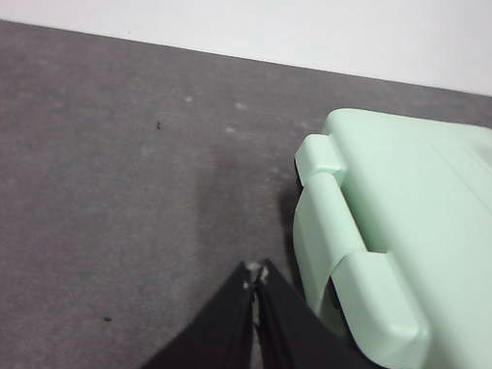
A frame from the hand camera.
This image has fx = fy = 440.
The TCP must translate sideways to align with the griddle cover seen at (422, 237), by 8 cm to the right.
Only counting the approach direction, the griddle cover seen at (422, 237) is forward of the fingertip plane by 8 cm.
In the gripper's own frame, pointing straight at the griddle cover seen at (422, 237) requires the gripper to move down.
